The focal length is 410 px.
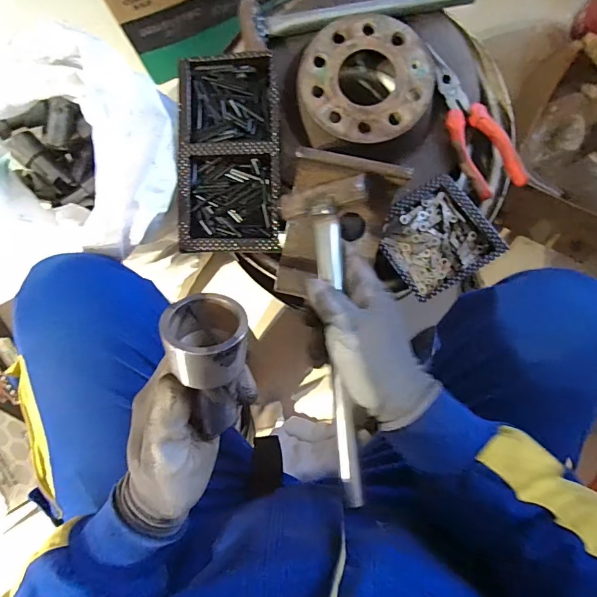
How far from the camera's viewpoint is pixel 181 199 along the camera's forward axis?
466mm

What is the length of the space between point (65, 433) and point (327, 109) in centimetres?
43.0

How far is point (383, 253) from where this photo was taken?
474 millimetres

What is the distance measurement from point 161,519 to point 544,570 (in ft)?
0.820

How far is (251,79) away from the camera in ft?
1.564

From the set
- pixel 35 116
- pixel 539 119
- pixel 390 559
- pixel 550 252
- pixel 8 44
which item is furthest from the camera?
pixel 8 44

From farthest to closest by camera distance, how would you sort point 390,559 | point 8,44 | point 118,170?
point 8,44, point 118,170, point 390,559

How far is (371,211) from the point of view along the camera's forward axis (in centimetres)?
43.6

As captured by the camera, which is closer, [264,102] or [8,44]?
[264,102]

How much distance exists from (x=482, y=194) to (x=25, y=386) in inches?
20.48

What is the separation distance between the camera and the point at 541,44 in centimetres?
81.4

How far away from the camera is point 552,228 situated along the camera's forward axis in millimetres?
741

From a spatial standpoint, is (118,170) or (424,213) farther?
(424,213)

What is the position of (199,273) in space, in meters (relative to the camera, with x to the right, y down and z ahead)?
(-0.195, -0.049, 0.815)

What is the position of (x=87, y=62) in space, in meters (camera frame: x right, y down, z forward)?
(-0.213, -0.238, 0.419)

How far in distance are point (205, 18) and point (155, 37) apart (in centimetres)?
9.2

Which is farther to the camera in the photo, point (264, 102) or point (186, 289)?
point (186, 289)

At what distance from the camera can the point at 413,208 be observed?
481 millimetres

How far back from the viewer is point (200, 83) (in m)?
0.470

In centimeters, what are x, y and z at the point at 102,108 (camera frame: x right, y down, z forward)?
(-19.6, -19.1, 41.6)

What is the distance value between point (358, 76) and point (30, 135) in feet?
1.637

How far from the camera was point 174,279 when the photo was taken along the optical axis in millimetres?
728

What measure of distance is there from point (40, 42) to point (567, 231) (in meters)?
1.236
